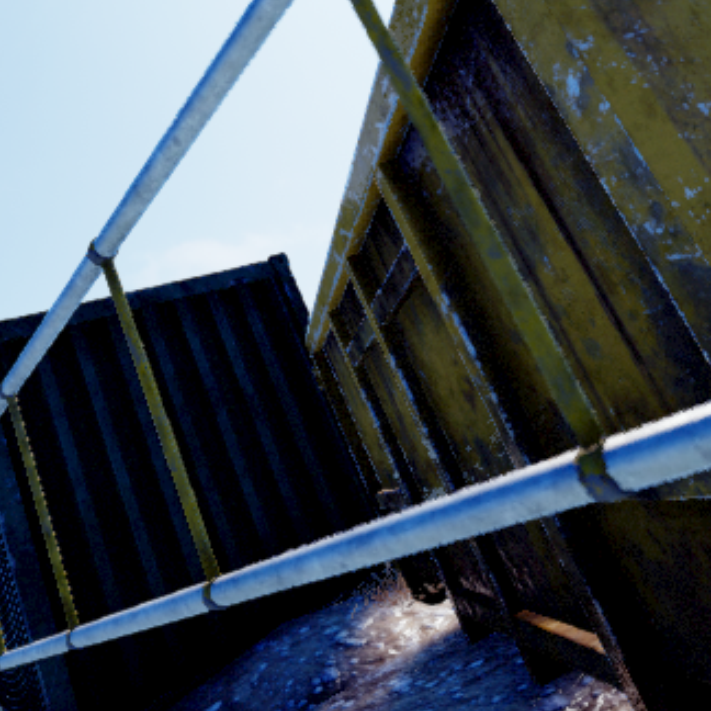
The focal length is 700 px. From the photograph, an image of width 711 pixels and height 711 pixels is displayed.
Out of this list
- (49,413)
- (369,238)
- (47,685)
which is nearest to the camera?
(369,238)

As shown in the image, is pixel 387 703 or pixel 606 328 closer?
pixel 606 328

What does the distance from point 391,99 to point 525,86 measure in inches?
19.0

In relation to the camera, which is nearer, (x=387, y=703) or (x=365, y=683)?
(x=387, y=703)

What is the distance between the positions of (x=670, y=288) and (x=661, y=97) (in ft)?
0.88

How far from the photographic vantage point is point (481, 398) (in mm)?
1933

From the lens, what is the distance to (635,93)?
946 millimetres

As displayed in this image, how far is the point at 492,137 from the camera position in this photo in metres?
1.41

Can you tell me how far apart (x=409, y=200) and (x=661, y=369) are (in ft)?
3.01

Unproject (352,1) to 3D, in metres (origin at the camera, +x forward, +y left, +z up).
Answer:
(0.56, 0.00, 0.30)

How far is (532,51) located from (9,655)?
1756 mm

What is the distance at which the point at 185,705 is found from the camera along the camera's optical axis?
14.1 ft

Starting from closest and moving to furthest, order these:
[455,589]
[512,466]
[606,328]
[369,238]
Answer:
[606,328] → [512,466] → [369,238] → [455,589]

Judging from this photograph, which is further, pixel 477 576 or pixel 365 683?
pixel 365 683

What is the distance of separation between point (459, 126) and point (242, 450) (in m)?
3.89

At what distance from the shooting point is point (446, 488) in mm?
2656

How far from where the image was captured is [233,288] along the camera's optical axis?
17.9 ft

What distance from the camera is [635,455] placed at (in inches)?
18.6

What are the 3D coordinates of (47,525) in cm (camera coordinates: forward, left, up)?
(144, 61, -32)

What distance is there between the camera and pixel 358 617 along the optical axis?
4219mm

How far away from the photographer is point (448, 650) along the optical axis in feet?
11.1

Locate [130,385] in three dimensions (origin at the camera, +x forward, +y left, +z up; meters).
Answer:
(4.84, 1.53, -0.16)

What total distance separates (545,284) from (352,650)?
9.55ft
